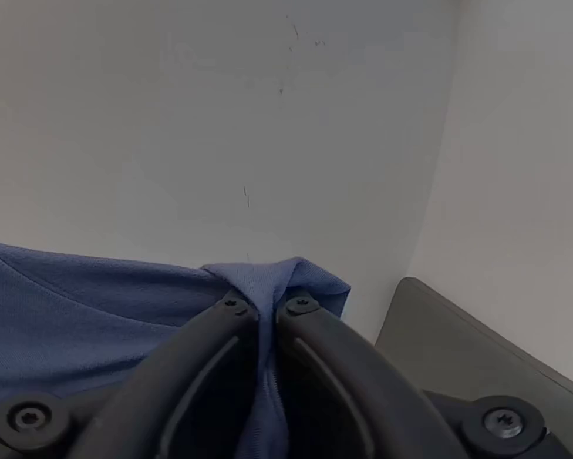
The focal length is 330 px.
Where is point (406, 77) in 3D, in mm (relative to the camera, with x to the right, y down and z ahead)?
(474, -563, 1133)

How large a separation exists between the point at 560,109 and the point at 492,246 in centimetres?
42.6

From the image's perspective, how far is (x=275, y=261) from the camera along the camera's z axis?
1206 millimetres

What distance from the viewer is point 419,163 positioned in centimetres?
120.6

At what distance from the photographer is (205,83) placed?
1.05 m

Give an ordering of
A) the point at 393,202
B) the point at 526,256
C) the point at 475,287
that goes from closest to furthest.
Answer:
the point at 526,256
the point at 475,287
the point at 393,202

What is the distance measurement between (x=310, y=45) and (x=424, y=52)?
0.48 meters

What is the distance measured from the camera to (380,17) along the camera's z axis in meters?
1.07

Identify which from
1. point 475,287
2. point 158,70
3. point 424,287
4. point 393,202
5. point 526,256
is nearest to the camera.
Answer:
point 526,256

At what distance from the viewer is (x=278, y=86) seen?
1083 mm

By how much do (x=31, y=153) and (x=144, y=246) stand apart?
1.908 ft

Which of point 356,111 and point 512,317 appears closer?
point 512,317

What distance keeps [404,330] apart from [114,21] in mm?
1549

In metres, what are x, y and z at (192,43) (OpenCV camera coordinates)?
(-0.337, -0.644, 1.010)

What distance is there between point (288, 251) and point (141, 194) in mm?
561

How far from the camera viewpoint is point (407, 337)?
43.38 inches

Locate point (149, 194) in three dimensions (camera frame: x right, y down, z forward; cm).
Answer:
(-48.1, -10.7, 110.5)

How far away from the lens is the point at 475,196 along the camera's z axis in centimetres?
97.2

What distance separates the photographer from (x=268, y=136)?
3.656 ft

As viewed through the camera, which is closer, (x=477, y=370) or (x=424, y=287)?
(x=477, y=370)

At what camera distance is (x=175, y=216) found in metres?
1.13

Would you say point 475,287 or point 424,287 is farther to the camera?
point 424,287

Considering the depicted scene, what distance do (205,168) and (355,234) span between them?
0.59m
